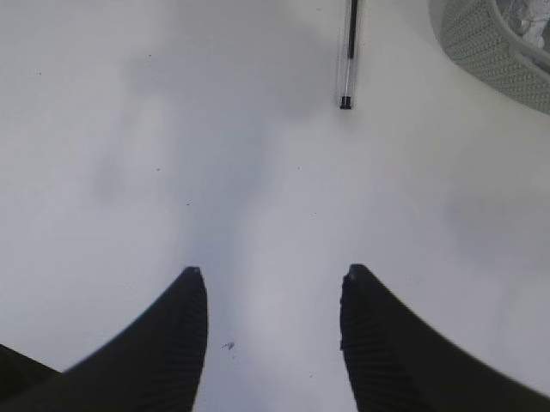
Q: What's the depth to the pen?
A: 12.4 inches.
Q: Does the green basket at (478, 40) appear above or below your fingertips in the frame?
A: Above.
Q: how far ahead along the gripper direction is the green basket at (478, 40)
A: 6.7 inches.
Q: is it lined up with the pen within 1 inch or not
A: No.
